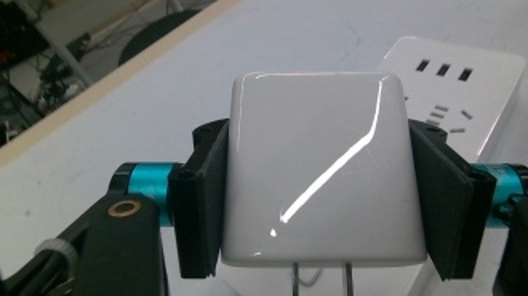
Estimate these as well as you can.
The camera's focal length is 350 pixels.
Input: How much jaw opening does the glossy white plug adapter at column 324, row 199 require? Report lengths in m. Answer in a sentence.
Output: A gripper closing on the glossy white plug adapter at column 324, row 199 needs an opening of about 0.048 meters.
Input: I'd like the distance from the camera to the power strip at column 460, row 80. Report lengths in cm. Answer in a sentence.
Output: Measured from the camera, the power strip at column 460, row 80 is 21.8 centimeters away.
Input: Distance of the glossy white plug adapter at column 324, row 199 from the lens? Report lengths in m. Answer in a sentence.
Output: The glossy white plug adapter at column 324, row 199 lies at roughly 0.088 meters from the camera.
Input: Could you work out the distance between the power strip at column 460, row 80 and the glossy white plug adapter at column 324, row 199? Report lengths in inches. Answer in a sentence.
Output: As the crow flies, the power strip at column 460, row 80 to the glossy white plug adapter at column 324, row 199 is 6.8 inches.
